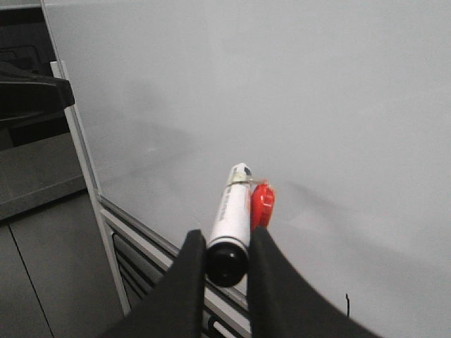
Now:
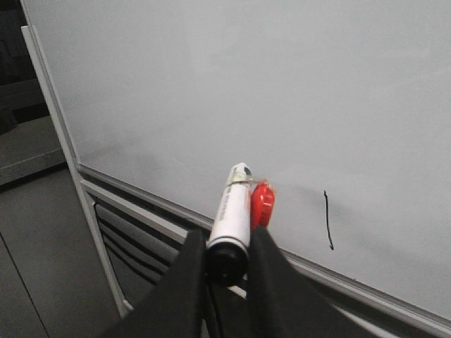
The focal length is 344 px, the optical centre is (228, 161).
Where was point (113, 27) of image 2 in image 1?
[137, 84]
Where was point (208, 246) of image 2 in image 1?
on the gripper
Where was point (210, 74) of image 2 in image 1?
[229, 150]
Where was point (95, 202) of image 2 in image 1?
[113, 232]
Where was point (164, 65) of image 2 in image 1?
[184, 131]
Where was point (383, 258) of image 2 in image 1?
out of view
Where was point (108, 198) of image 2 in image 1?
[126, 233]
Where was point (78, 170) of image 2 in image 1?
[98, 200]
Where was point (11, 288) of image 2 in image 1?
[29, 308]
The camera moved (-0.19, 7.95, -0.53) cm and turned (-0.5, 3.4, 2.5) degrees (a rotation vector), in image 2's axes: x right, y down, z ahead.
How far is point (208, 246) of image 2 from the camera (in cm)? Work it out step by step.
In image 1: it moves with the camera, so can't triangulate
Depth by eye ≈ 10.4 cm
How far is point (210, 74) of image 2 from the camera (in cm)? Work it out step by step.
In image 1: (229, 150)
Lens distortion: small
With the camera's turn undone = (229, 150) rotated by (0.5, -3.4, -2.5) degrees = (208, 147)
Shift in y = 147 - 74 = 73 px
Pixels from centre = 147 - 161 = -14 px
Depth = (focal length · move down - pixels from centre · move ahead) / shift = (344 · 7.95 - (-14) · (-0.53)) / 73 = (2734.8 - 7.42) / 73 = 2727.38 / 73 = 37.4 cm
